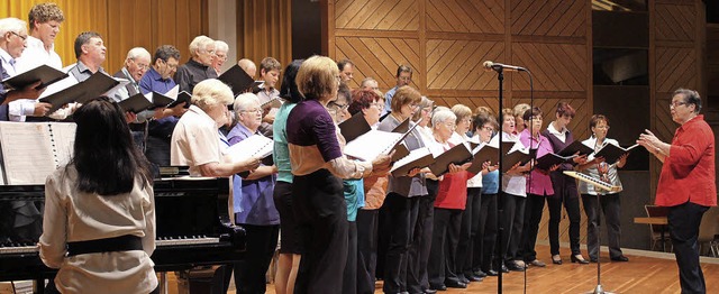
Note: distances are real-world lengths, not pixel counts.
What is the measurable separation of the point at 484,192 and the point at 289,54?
12.9 feet

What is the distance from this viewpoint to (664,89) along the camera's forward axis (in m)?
12.6

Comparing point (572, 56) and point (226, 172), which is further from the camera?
point (572, 56)

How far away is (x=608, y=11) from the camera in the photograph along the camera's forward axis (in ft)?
41.0

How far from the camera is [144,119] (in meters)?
4.99

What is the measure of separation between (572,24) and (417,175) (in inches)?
269

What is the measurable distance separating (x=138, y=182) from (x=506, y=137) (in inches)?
194

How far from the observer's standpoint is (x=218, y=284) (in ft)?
14.5

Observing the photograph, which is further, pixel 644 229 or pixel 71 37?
pixel 644 229

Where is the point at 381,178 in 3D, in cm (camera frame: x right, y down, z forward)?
(13, 20, 562)

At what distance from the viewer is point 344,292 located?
4484mm

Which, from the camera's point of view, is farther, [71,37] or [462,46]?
[462,46]

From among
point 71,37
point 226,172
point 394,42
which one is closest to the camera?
point 226,172

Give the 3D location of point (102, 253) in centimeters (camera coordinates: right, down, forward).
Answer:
(-85, 35, 305)

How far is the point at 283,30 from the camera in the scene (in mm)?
10500

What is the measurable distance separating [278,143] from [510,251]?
3.91 metres

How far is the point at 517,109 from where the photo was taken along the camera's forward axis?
8461 mm

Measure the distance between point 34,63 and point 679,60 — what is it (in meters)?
9.79

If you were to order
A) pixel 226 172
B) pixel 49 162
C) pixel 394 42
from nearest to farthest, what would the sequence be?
1. pixel 49 162
2. pixel 226 172
3. pixel 394 42

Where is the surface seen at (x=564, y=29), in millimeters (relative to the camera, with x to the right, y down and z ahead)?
(2674, -1531, 12000)

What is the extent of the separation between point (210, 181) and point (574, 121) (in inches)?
343

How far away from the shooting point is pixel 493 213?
7367 millimetres

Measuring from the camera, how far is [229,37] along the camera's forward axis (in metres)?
10.1
